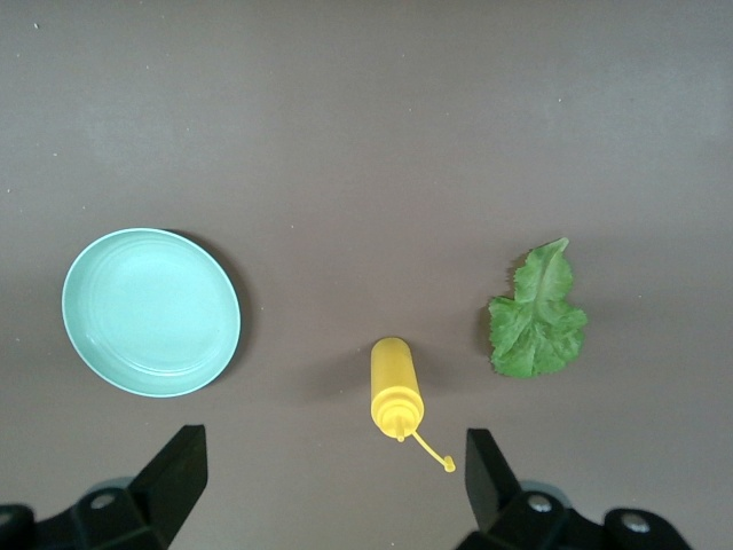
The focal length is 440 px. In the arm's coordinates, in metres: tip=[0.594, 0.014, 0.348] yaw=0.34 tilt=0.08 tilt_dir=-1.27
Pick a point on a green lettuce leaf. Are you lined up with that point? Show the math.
Green lettuce leaf: at (535, 337)
Spot straight below the gripper: (357, 269)
Gap right in the picture ≈ 0.207 m
Gap up in the picture ≈ -0.081 m
Picture right, in the arm's axes = (cos(yaw), sin(yaw)) = (cos(0.34), sin(0.34)) = (0.943, 0.333)
Picture up, in the arm's axes = (-sin(yaw), cos(yaw)) = (-0.333, 0.943)
Move = gap right × picture right + gap up × picture up = 0.207 × (0.943, 0.333) + (-0.081) × (-0.333, 0.943) = (0.222, -0.007) m
Goal = tip + move = (0.594, 0.014) + (0.222, -0.007) = (0.816, 0.007) m
Length of the move = √(0.222² + (-0.007)²) = 0.222 m
Lined up (within 0.02 m)? 0.222 ≥ 0.02, so no
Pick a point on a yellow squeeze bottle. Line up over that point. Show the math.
Yellow squeeze bottle: at (397, 409)
Spot straight below the gripper: (357, 269)
Gap right in the picture ≈ 0.037 m
Gap up in the picture ≈ -0.095 m
Picture right, in the arm's axes = (cos(yaw), sin(yaw)) = (cos(0.34), sin(0.34)) = (0.943, 0.333)
Picture up, in the arm's axes = (-sin(yaw), cos(yaw)) = (-0.333, 0.943)
Move = gap right × picture right + gap up × picture up = 0.037 × (0.943, 0.333) + (-0.095) × (-0.333, 0.943) = (0.067, -0.077) m
Goal = tip + move = (0.594, 0.014) + (0.067, -0.077) = (0.661, -0.063) m
Length of the move = √(0.067² + (-0.077)²) = 0.102 m
Lined up already (within 0.02 m)? 0.102 ≥ 0.02, so no
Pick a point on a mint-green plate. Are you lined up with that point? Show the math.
Mint-green plate: at (151, 306)
Spot straight below the gripper: (357, 269)
Gap right in the picture ≈ -0.238 m
Gap up in the picture ≈ -0.041 m
Picture right, in the arm's axes = (cos(yaw), sin(yaw)) = (cos(0.34), sin(0.34)) = (0.943, 0.333)
Picture up, in the arm's axes = (-sin(yaw), cos(yaw)) = (-0.333, 0.943)
Move = gap right × picture right + gap up × picture up = -0.238 × (0.943, 0.333) + (-0.041) × (-0.333, 0.943) = (-0.211, -0.118) m
Goal = tip + move = (0.594, 0.014) + (-0.211, -0.118) = (0.383, -0.104) m
Length of the move = √((-0.211)² + (-0.118)²) = 0.242 m
Lined up (within 0.02 m)? 0.242 ≥ 0.02, so no
